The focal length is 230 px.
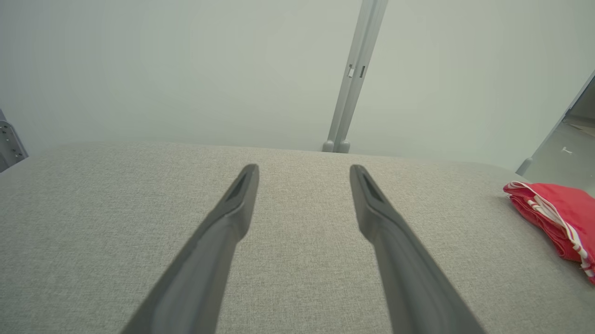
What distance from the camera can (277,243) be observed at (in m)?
0.258

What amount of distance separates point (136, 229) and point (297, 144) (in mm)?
596

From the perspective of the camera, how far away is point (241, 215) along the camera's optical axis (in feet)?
0.261

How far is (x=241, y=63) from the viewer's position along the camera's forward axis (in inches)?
24.84

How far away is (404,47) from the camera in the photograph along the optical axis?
0.684m

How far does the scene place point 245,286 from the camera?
213 millimetres

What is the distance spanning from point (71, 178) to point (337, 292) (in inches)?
14.88

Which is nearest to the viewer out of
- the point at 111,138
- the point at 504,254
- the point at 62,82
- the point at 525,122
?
the point at 504,254

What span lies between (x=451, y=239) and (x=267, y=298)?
258 millimetres

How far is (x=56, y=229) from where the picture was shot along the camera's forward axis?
9.06 inches

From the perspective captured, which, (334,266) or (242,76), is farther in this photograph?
(242,76)

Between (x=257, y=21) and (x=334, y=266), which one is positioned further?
(x=257, y=21)

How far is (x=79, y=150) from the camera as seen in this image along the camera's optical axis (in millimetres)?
363

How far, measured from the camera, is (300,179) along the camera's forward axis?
0.369 m

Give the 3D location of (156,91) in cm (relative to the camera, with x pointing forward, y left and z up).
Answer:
(63.2, 40.4, 18.9)

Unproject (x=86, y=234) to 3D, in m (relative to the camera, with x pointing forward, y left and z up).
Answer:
(0.231, 0.228, -0.083)

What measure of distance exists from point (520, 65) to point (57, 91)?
4.831 feet

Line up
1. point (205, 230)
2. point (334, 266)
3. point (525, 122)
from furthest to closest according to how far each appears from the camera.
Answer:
point (525, 122), point (334, 266), point (205, 230)

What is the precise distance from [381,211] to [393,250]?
13 millimetres

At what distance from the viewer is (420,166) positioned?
496mm

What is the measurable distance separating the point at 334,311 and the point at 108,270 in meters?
0.217

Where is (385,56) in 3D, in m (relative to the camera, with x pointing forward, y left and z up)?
(0.691, -0.263, 0.311)

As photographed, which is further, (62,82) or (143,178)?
(62,82)
